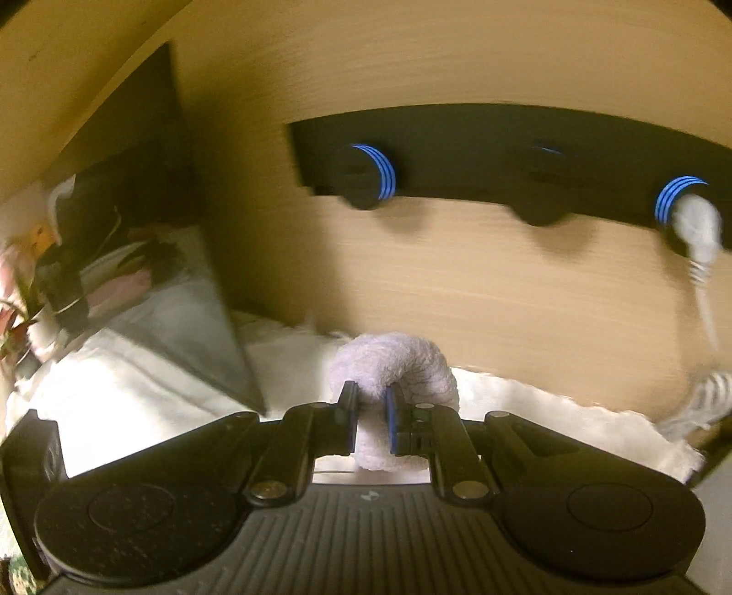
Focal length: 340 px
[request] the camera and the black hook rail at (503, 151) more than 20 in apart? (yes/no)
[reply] No
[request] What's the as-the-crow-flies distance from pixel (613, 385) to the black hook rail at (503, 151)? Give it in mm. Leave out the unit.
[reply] 275
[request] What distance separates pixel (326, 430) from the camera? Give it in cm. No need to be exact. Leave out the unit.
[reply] 9
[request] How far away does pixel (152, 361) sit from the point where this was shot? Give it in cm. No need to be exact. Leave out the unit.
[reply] 56
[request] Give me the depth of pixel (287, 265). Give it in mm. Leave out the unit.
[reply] 450
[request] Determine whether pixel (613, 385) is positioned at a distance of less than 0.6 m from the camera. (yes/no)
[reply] Yes
